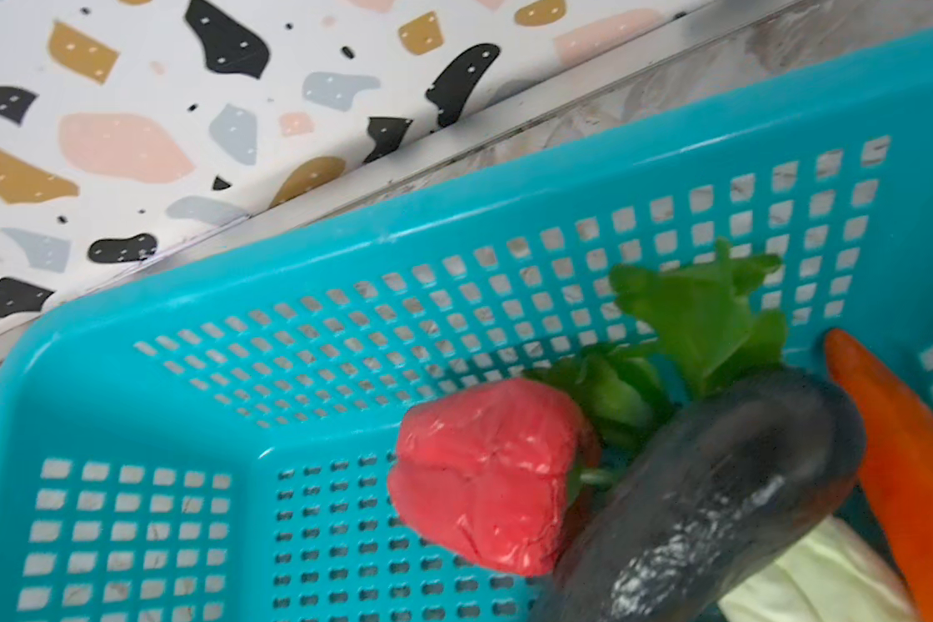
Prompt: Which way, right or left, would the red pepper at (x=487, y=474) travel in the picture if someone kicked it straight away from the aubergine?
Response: left

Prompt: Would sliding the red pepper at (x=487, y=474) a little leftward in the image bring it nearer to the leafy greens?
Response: no

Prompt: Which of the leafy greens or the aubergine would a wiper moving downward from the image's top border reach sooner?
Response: the leafy greens

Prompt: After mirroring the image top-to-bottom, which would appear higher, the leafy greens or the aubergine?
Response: the aubergine

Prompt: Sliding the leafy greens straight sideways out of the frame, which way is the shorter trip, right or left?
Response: right

